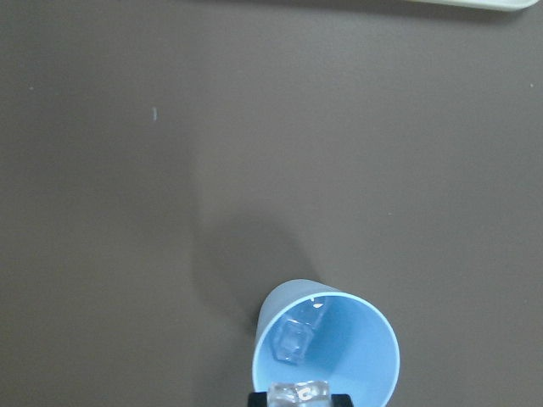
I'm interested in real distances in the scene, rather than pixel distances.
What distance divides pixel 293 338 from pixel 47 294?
169mm

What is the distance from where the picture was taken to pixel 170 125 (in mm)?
271

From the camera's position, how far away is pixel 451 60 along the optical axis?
11.68 inches

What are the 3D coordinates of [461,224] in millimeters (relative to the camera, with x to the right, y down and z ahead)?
(144, 14, 299)

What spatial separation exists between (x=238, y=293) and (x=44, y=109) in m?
0.180

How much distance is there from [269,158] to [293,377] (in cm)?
14.8

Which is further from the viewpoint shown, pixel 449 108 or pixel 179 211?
pixel 449 108

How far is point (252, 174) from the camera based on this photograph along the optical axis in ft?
0.916

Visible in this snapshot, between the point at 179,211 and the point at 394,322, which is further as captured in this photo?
the point at 394,322

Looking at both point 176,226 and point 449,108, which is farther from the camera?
point 449,108

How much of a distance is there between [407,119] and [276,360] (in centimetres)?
19.7

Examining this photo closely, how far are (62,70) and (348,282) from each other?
24.6 cm

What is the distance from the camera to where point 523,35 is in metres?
0.304

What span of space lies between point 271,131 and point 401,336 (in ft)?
0.589

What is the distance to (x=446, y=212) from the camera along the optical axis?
11.73 inches

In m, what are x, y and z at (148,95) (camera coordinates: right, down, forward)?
(-0.084, -0.075, 0.269)

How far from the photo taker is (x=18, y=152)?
0.259 meters

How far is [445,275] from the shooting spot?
298 mm

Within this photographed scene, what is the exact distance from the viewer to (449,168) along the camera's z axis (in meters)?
0.298

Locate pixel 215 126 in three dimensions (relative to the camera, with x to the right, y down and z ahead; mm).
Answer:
(-40, -55, 275)

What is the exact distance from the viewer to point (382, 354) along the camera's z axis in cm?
21.8
